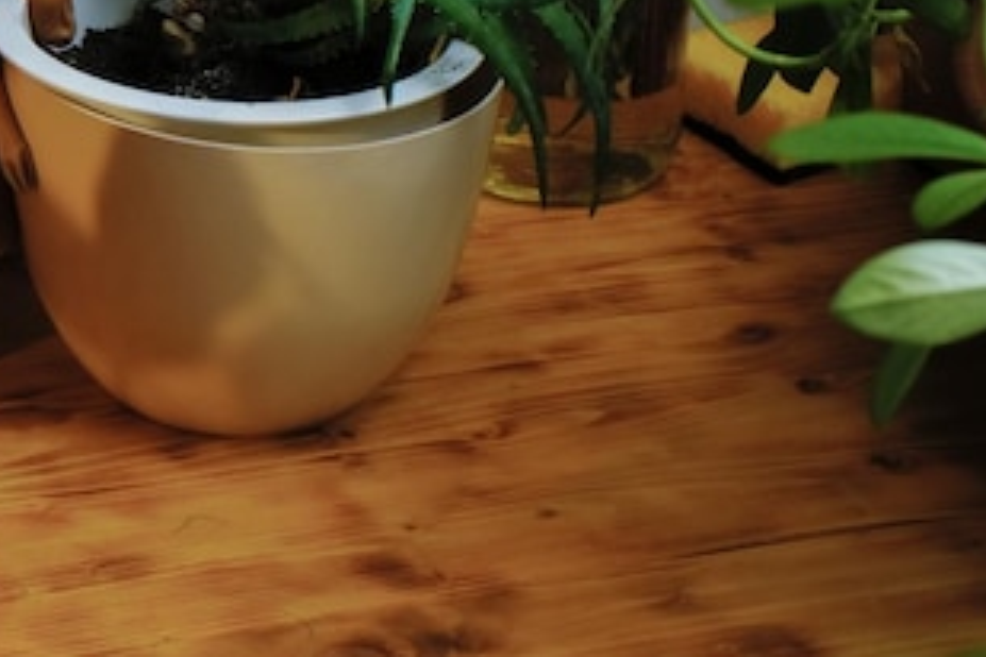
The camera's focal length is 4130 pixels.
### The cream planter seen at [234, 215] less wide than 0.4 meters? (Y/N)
Y

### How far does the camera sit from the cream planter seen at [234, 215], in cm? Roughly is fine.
158 centimeters

